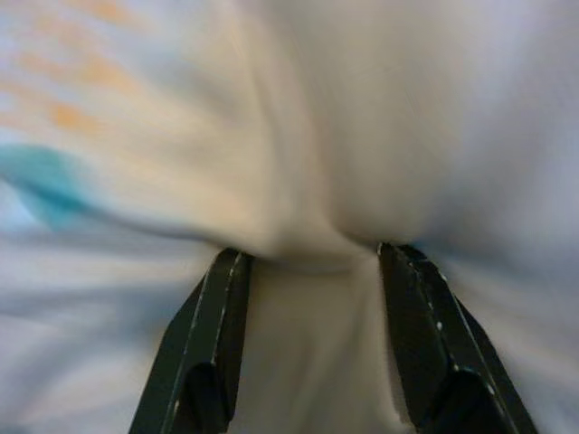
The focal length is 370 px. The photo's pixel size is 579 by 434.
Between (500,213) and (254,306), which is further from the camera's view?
(254,306)

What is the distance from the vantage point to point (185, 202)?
0.086 metres

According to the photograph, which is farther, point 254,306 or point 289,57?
point 254,306

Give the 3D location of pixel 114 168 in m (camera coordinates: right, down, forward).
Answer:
(-0.041, -0.011, 0.085)

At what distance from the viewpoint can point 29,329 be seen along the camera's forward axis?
0.089m

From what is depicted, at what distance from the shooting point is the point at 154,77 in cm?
8.7

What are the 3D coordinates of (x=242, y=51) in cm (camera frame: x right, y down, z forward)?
(-1.1, -3.6, 8.1)

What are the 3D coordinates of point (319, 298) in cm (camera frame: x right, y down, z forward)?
(0.7, 2.3, 10.1)

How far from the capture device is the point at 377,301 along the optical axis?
0.321 ft

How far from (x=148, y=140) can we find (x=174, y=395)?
0.181 ft

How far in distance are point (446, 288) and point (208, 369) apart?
0.050 metres

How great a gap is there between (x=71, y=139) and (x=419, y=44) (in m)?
0.078

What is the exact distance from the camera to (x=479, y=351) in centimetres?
6.8

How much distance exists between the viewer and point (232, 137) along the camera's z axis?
0.280 feet

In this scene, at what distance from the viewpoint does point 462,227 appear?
3.28 inches

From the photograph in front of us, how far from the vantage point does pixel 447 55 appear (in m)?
0.065

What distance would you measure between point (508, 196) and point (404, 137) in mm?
24

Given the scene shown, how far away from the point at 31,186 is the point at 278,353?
0.238 ft

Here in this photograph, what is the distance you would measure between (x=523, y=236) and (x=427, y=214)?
1.9 cm

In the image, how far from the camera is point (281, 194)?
0.288 ft
